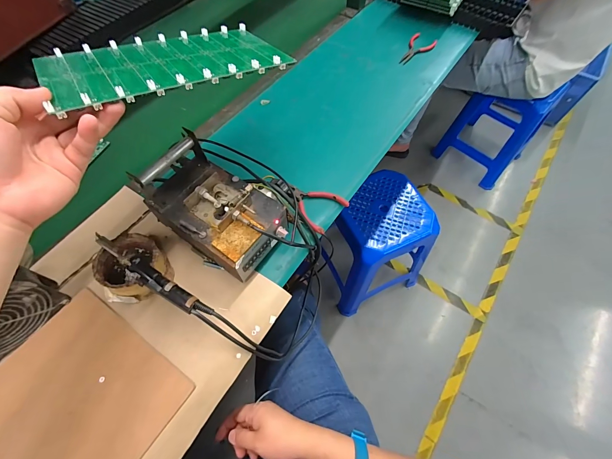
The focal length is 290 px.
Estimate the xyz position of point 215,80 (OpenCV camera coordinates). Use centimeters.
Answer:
(-9.4, -15.5, 30.6)

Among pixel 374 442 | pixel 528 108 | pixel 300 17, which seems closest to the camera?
pixel 374 442

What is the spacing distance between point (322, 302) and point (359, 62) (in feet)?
2.727

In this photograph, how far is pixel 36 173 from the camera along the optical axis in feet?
0.785

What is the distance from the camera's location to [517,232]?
4.333ft

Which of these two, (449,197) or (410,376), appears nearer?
(410,376)

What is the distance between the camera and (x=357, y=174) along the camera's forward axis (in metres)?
0.544

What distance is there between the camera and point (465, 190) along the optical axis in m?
1.497

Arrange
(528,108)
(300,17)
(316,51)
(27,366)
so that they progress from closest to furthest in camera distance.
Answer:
(27,366), (316,51), (300,17), (528,108)

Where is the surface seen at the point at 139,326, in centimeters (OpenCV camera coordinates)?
(-22.9, 13.4, 40.4)

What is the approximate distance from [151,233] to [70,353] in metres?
0.188

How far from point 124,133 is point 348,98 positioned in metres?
0.465

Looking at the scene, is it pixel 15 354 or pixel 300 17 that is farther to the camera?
pixel 300 17

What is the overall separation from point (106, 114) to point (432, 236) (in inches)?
33.43

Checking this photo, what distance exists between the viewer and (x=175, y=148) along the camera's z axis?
407mm

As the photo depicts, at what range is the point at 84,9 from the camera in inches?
29.72

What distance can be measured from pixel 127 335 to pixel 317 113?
0.519 m

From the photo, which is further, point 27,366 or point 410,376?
point 410,376

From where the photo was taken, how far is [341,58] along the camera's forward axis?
69.1 centimetres

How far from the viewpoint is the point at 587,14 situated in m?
0.851

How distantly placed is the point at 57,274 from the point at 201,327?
253 mm

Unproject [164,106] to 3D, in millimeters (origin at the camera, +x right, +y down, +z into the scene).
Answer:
(-291, -254, 606)

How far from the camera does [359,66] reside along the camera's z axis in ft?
2.228
